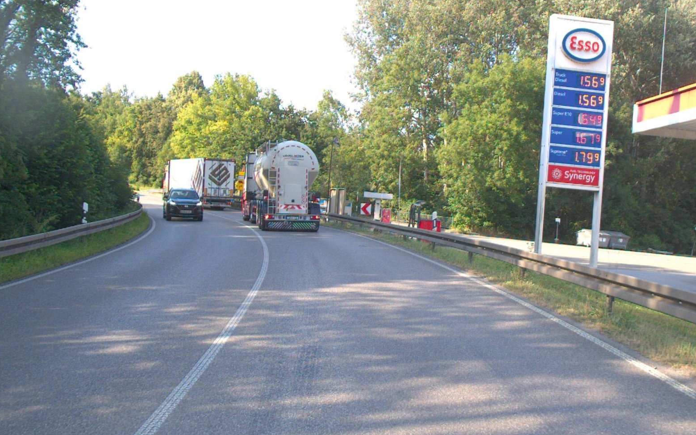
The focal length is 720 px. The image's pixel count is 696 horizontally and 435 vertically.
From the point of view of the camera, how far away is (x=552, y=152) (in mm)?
19483

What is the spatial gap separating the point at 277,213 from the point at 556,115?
573 inches

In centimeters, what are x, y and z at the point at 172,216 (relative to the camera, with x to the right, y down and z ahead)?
(-954, -7, 3994)

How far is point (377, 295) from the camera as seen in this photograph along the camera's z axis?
11.6 meters

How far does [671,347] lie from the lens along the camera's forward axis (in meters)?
7.59

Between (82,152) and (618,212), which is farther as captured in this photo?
(618,212)

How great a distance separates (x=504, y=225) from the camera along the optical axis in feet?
205

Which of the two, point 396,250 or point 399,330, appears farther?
point 396,250

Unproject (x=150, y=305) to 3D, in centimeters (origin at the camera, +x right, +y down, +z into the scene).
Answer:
(-279, 119, 1039)

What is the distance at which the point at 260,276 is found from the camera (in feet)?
46.9

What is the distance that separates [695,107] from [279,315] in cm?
1505

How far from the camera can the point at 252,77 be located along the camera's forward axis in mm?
79952

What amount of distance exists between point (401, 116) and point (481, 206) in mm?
13732

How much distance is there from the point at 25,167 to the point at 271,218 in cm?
1200

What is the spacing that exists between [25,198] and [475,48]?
5791 cm

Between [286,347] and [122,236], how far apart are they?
57.8ft

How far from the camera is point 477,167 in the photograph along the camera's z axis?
196 ft

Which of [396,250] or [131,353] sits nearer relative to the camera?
[131,353]

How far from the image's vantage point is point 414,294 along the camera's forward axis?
11.9 m

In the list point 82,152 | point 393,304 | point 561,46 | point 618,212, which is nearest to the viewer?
point 393,304

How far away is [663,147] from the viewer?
70988 mm

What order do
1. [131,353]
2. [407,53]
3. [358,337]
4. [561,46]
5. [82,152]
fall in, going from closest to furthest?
[131,353] → [358,337] → [561,46] → [82,152] → [407,53]

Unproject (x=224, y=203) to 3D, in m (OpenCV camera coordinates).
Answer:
(-9.91, -1.07, 58.66)
